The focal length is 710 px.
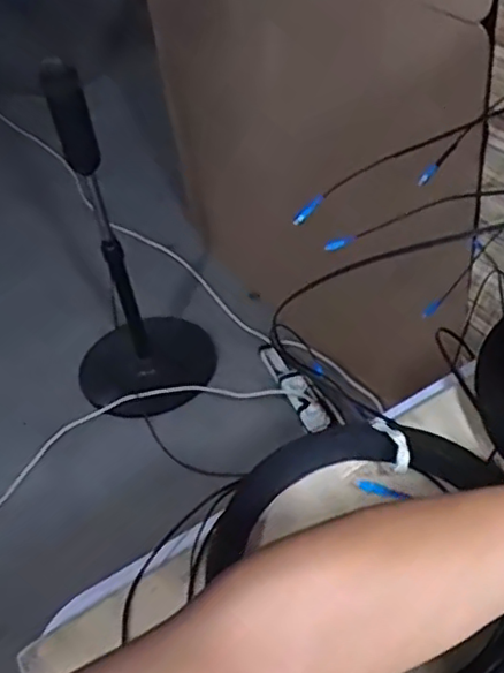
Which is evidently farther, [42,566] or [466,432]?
[42,566]

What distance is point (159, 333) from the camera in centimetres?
206.3

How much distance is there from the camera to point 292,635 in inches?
11.52

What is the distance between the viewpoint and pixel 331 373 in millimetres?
1817

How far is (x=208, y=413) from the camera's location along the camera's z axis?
187.9 centimetres

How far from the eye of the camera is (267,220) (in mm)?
2243

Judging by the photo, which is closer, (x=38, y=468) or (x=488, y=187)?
(x=488, y=187)

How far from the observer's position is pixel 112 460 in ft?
5.92

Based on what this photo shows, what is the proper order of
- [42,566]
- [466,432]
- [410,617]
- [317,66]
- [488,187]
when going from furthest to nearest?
[317,66] → [42,566] → [488,187] → [466,432] → [410,617]

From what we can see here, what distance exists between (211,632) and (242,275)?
1969 millimetres

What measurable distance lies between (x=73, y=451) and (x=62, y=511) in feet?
0.51

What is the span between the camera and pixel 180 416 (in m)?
1.89

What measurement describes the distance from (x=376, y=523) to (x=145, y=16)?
2.22 m

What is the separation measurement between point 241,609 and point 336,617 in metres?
0.04

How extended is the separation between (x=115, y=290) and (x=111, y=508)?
58.7cm

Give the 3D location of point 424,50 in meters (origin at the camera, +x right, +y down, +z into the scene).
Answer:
(0.395, -0.645, 1.626)

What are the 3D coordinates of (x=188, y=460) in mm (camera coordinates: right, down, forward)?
(-163, 331, 1885)

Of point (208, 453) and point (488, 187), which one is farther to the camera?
point (208, 453)

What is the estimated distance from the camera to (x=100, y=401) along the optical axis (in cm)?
207.9

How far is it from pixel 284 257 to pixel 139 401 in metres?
0.57

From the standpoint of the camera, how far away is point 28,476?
1.79 m

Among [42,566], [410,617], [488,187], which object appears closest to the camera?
[410,617]

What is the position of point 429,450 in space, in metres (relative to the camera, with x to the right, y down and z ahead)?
(0.191, 0.123, 0.741)
